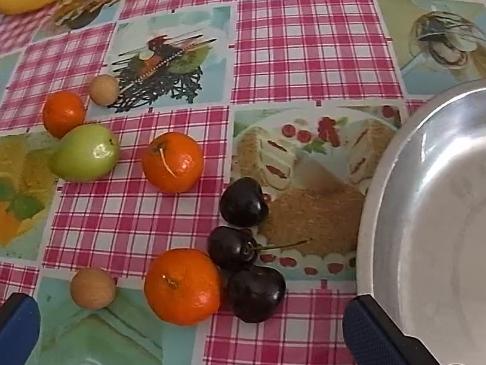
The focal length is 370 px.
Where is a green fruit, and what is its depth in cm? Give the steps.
Location: (86, 153)
Edges: (67, 179), (106, 128)
Span in pixels = sqrt((106 - 67)^2 + (179 - 128)^2) = 64 px
Actual span: about 4.4 cm
Distance from the camera = focal length * actual span / span in pixels = 370 * 4.4 / 64 = 25.4 cm
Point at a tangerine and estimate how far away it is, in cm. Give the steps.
Location: (182, 280)
Edges: (144, 286), (221, 286)
Span in pixels = 221 - 144 = 77 px
Actual span: about 3.8 cm
Distance from the camera = focal length * actual span / span in pixels = 370 * 3.8 / 77 = 18.3 cm
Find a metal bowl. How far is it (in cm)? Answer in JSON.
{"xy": [478, 169], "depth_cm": 17.5}
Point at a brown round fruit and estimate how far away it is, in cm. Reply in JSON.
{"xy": [93, 285], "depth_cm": 19.9}
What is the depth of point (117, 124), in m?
0.28
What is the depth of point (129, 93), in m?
0.29
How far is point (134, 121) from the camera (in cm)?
27.4
